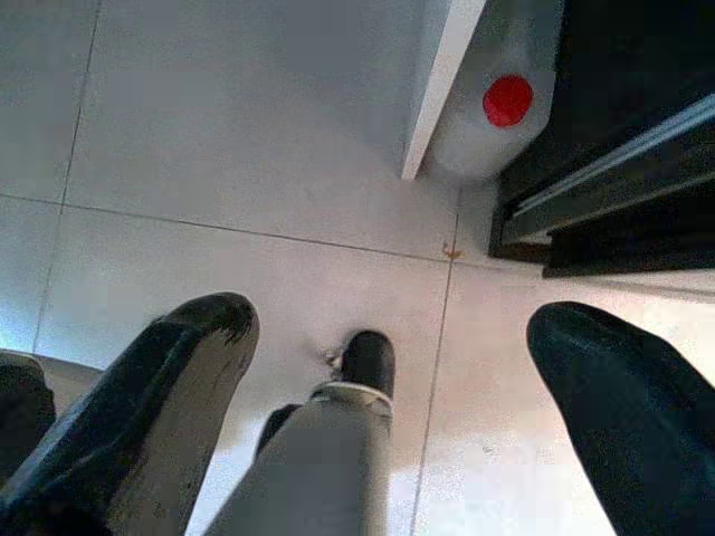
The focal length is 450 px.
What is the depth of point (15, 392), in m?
0.314
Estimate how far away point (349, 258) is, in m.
0.639
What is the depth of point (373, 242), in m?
0.639
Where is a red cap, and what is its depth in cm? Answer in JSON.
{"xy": [506, 99], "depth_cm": 42.3}
